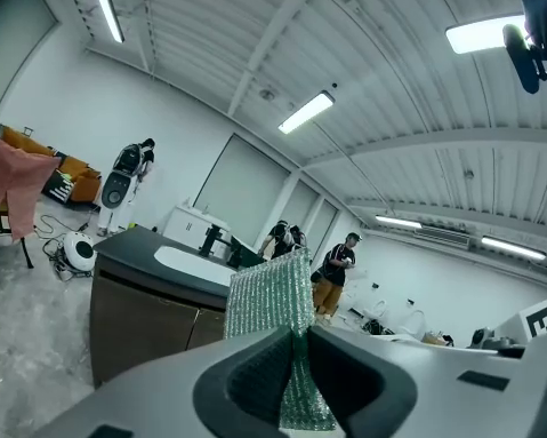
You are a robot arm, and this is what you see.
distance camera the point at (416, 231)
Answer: 11.0 feet
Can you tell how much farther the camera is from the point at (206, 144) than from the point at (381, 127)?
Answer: 4.5 feet
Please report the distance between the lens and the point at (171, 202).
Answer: 10.2 feet
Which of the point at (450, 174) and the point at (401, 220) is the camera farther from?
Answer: the point at (401, 220)
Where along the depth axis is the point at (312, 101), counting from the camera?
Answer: 5.8 feet
